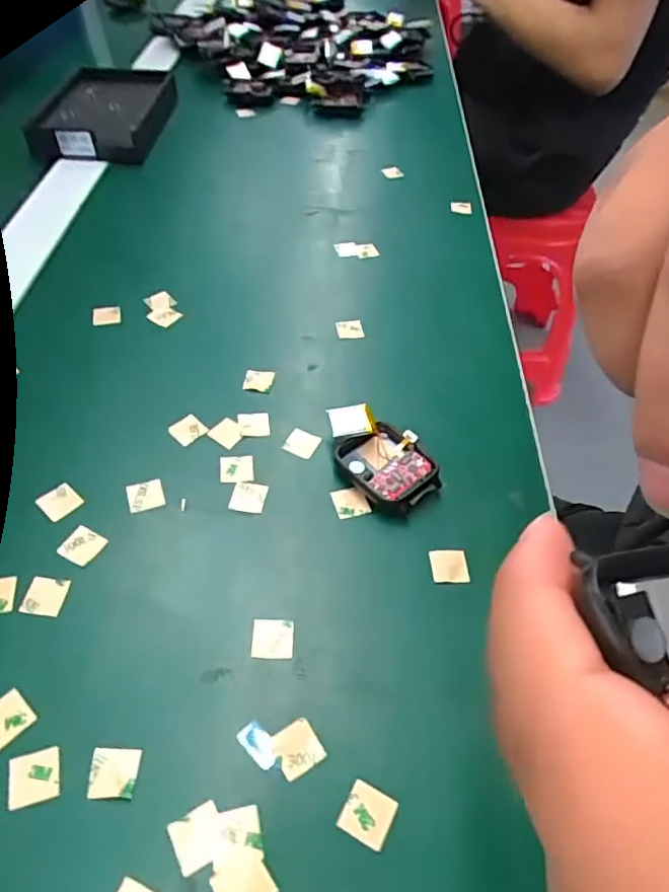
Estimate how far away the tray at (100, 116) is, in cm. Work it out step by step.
Edge pixels: (28, 122), (168, 120)
True size ≈ 12.1 cm
Apparent size = √((168 - 28)² + (122 - 120)²) = 140 px
Focal length ≈ 580 px
Distance = focal length · true size / apparent size = 580 · 12.1 / 140 = 50.1 cm
